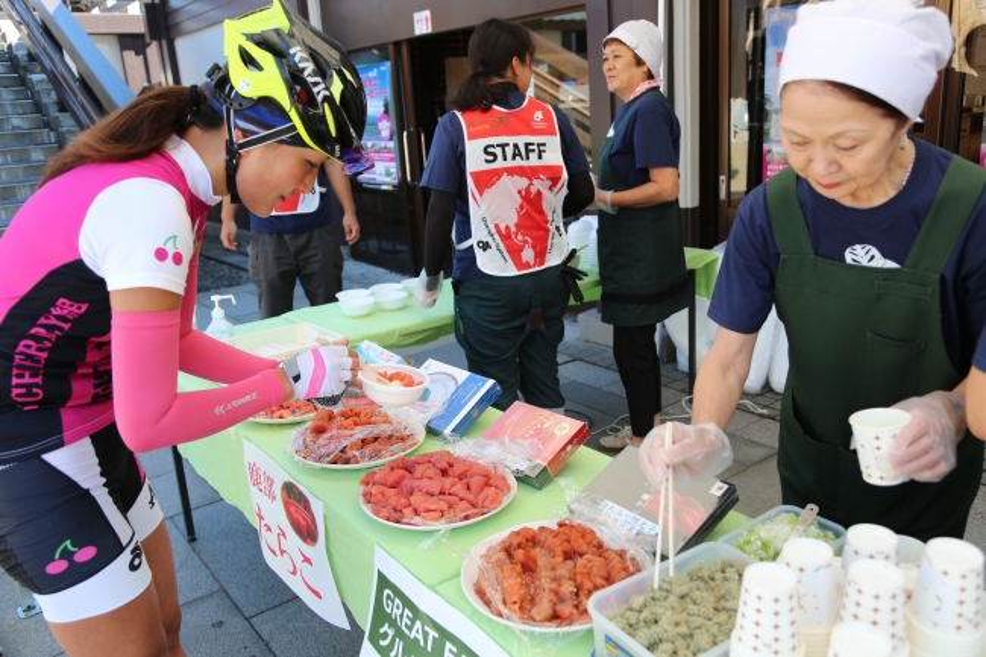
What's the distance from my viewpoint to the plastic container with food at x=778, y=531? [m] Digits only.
1.35
